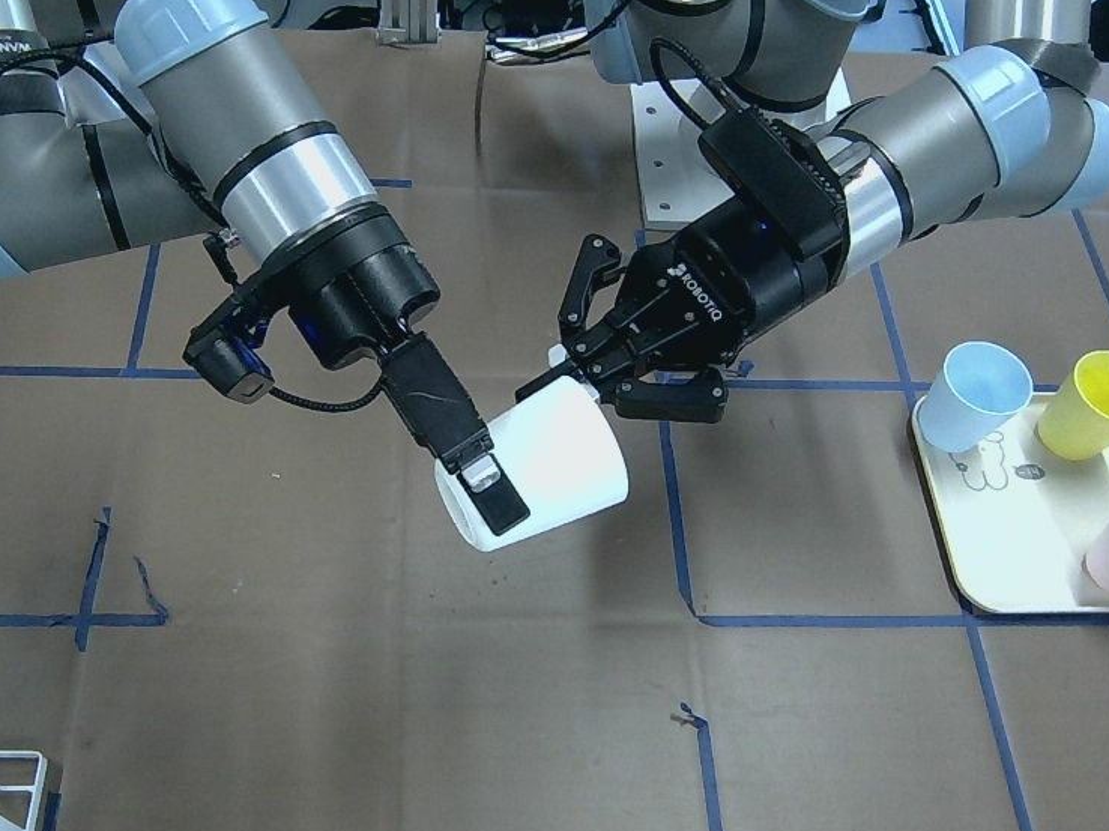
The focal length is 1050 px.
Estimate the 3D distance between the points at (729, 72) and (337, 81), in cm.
43.6
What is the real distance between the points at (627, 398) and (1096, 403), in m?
0.577
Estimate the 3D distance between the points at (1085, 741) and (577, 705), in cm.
40.4
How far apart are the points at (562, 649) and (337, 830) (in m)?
0.222
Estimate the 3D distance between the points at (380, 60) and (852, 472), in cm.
67.8
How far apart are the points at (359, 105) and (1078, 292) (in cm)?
77.4
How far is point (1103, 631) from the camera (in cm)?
87.3
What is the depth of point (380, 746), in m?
0.800
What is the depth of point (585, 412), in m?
0.545
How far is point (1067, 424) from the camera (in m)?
0.923
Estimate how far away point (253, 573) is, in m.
0.866
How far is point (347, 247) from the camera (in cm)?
52.4
